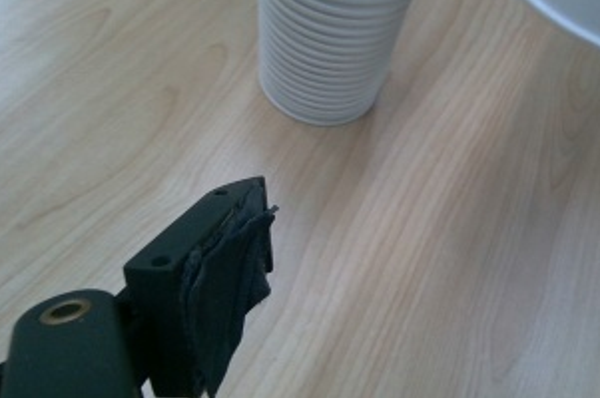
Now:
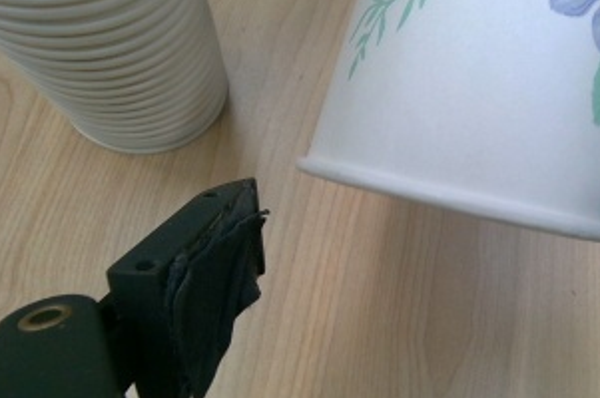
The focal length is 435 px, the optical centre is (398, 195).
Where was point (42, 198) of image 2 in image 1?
[228, 133]
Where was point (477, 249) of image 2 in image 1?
[546, 272]
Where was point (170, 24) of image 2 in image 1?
[386, 29]
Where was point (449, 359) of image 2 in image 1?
[509, 353]
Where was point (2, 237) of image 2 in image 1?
[195, 152]
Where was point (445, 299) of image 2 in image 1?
[514, 304]
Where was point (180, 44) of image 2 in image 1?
[381, 46]
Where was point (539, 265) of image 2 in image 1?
[595, 301]
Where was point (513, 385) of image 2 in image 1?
[559, 393]
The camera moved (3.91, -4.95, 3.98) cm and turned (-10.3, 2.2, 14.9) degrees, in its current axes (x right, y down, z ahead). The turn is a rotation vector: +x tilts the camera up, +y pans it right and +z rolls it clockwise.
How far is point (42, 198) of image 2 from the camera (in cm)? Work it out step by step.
Match in image 1: (228, 133)
Lens distortion: small
Corrected for the turn = (228, 133) rotated by (10.3, -2.2, -14.9) degrees = (181, 101)
Disparity in x = 181 - 42 = 139 px
Pixels from centre = 181 - 398 = -217 px
Depth = (focal length × move right - pixels from centre × move ahead) / disparity = (435 × 3.91 - (-217) × 3.98) / 139 = (1700.85 - (-863.66)) / 139 = 2564.51 / 139 = 18.4 cm
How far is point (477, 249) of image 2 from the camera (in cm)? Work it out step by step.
Match in image 1: (546, 272)
Lens distortion: small
Corrected for the turn = (546, 272) rotated by (10.3, -2.2, -14.9) degrees = (531, 156)
Disparity in y = 156 - 249 = -93 px
Pixels from centre = 156 - 195 = -39 px
Depth = (focal length × move down - pixels from centre × move ahead) / disparity = (435 × (-4.95) - (-39) × 3.98) / (-93) = (-2153.25 - (-155.22)) / (-93) = -1998.03 / (-93) = 21.5 cm
